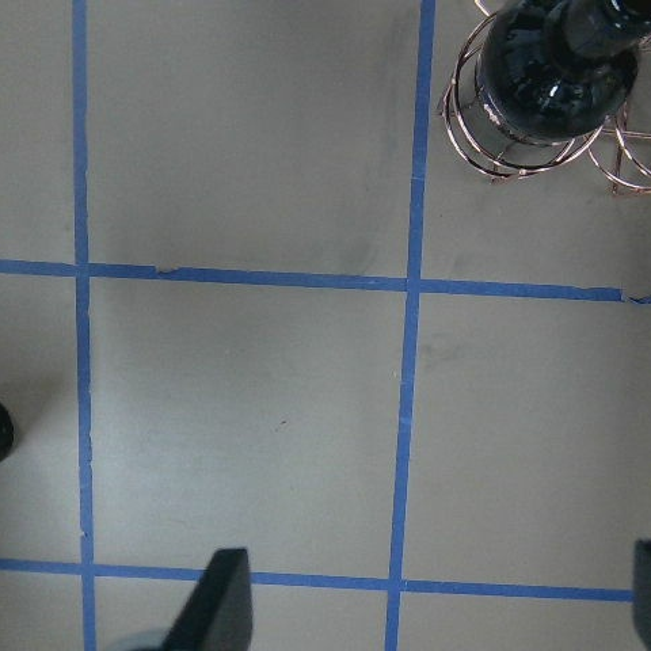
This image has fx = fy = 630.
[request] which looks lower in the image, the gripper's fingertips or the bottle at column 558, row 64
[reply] The gripper's fingertips.
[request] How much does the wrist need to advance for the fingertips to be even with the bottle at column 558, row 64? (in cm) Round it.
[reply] 12 cm.
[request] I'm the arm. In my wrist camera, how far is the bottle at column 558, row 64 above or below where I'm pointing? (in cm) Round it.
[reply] Up: 16 cm.
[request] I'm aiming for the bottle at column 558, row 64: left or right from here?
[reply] Right.
